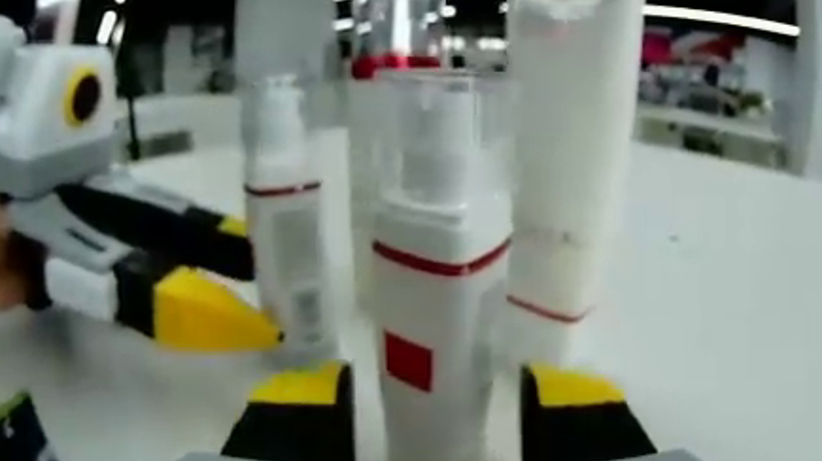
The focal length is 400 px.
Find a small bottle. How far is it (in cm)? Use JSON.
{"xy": [443, 221], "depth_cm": 8.1}
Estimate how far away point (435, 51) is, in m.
0.180
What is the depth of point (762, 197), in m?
0.426
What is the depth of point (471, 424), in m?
0.106
